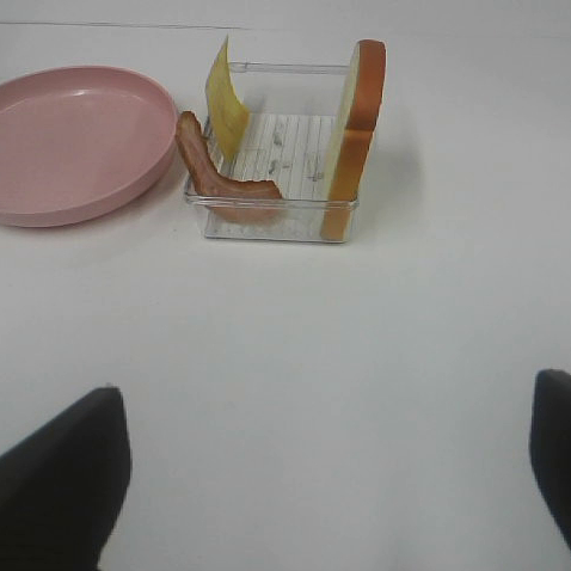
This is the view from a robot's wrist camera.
How far forward must the end effector still travel before its fingertips draw even with the bread at (347,152)?
[A] 30 cm
[B] 43 cm
=> A
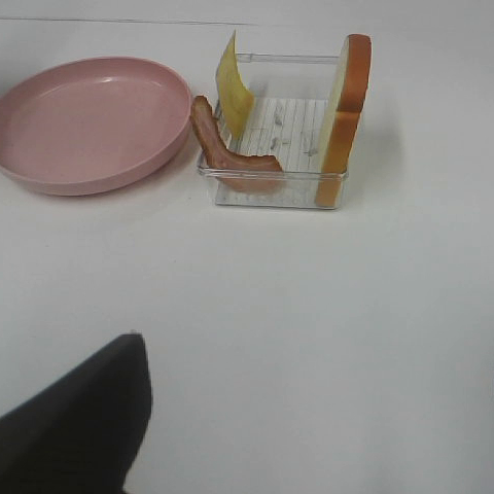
How far forward must the end effector still travel before its fingertips draw even with the bread at (338,131)?
[A] 6 cm
[B] 3 cm
[C] 30 cm
[D] 14 cm
=> C
